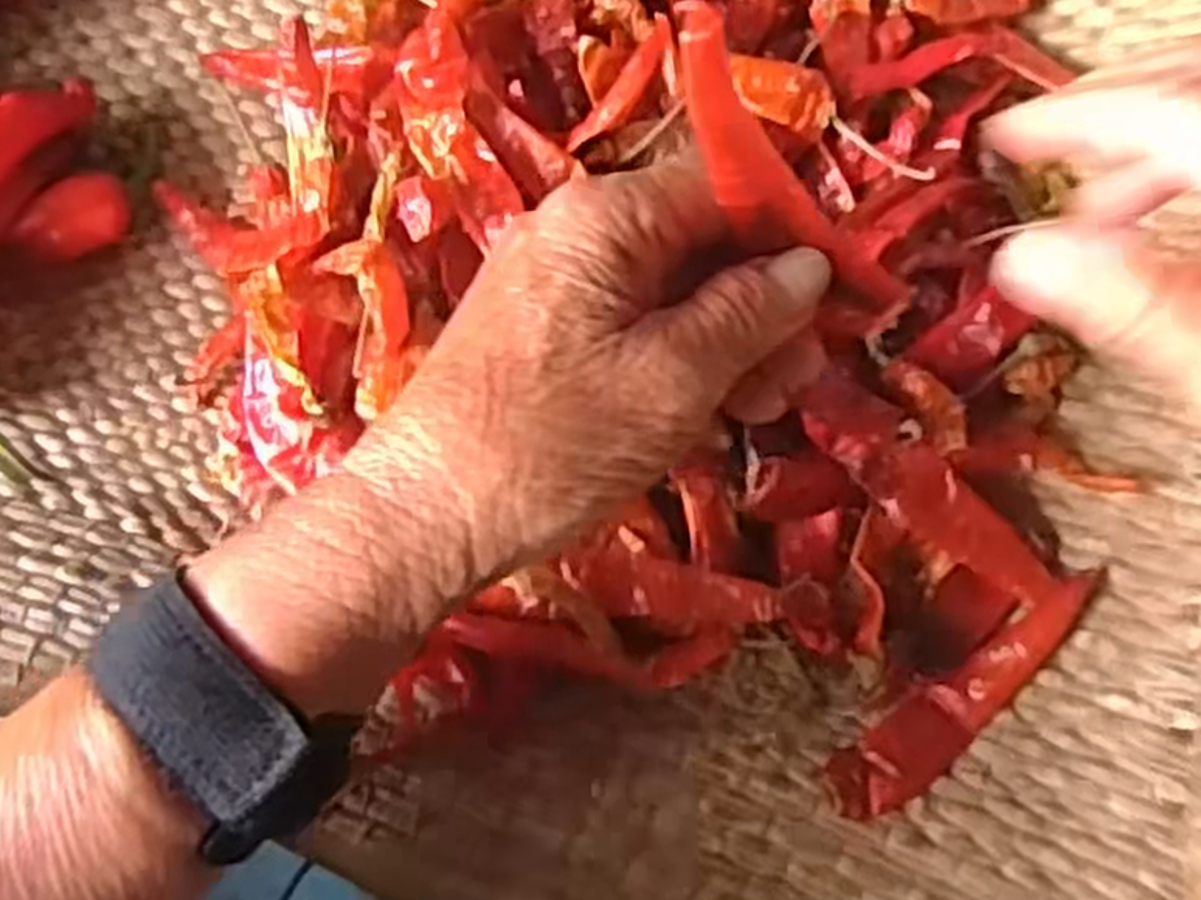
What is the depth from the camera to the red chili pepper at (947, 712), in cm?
35.2
